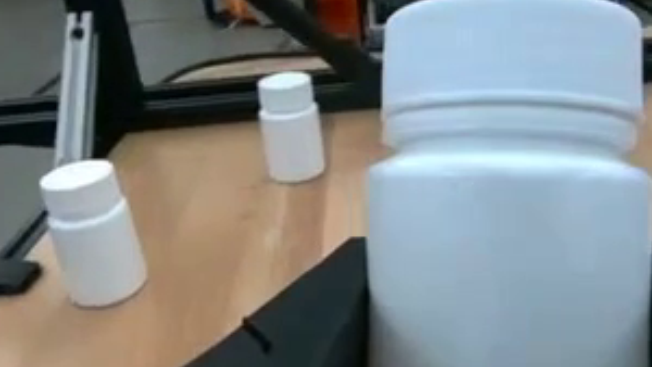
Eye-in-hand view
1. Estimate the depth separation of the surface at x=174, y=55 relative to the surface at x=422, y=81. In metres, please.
~3.247 metres
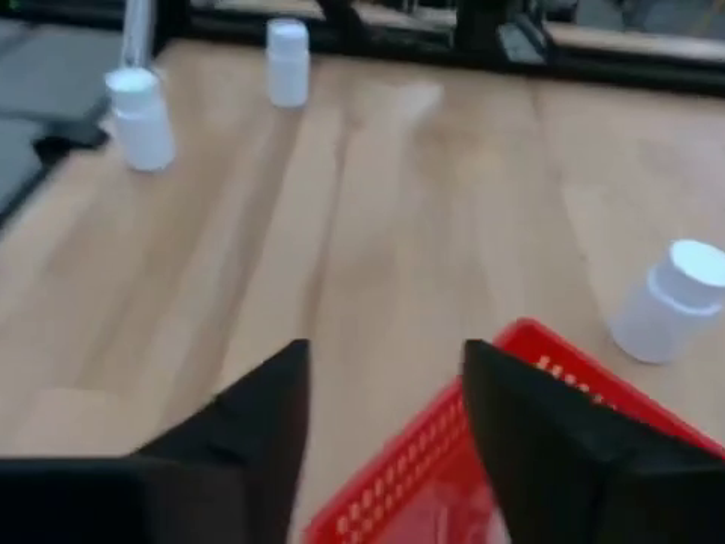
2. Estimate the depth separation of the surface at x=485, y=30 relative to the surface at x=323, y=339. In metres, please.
~0.266 metres
